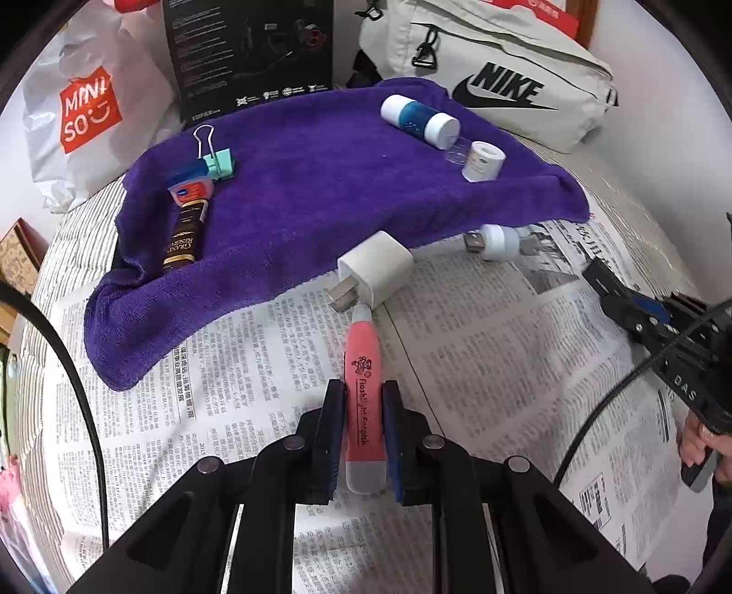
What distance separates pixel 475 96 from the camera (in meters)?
0.247

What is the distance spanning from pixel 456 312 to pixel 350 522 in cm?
11.9

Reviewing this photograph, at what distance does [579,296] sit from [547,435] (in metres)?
0.109

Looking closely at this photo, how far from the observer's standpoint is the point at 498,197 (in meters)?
0.157

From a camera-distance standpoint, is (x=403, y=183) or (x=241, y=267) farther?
(x=403, y=183)

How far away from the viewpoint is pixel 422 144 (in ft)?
0.744

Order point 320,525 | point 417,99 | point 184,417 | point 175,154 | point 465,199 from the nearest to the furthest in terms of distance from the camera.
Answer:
1. point 320,525
2. point 184,417
3. point 465,199
4. point 175,154
5. point 417,99

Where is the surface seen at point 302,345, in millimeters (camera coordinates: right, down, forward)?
(-30, 14, 139)

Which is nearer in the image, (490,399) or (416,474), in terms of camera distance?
(416,474)

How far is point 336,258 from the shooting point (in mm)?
144

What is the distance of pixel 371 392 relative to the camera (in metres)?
0.115

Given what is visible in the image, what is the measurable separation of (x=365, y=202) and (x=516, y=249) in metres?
0.106

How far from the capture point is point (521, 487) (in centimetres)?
5.6

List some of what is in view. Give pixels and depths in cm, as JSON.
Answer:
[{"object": "purple towel", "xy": [320, 183], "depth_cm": 19.0}, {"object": "pink marker", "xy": [363, 392], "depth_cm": 11.5}, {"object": "white charger plug", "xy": [378, 267], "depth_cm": 13.0}, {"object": "newspaper", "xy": [481, 366], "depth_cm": 13.5}, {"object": "white round adapter", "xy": [496, 237], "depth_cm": 15.4}]

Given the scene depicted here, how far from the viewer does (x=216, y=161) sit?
0.606 ft

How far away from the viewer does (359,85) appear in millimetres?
319

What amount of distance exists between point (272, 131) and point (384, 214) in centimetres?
19.1

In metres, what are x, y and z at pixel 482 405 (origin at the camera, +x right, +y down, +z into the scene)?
(0.059, 0.043, 0.124)
